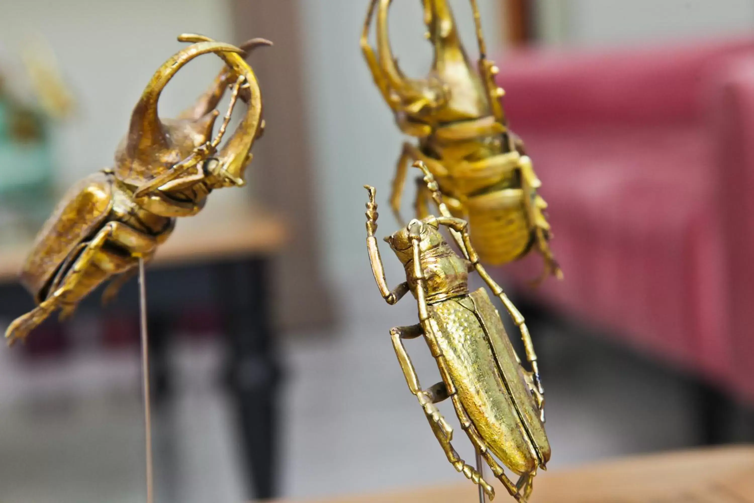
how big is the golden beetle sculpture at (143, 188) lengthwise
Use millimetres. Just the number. 100
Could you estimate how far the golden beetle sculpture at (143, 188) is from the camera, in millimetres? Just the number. 317
